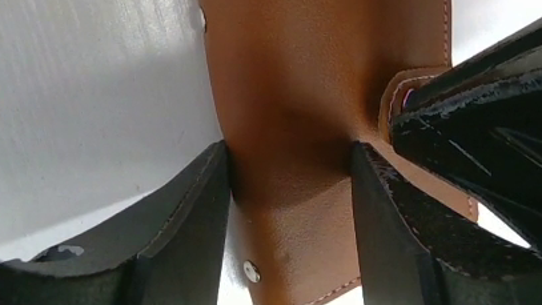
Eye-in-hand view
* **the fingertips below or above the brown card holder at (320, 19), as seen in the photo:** Below.
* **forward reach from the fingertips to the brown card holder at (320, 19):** 2.2 centimetres.
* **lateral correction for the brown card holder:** Right: 0.8 centimetres.
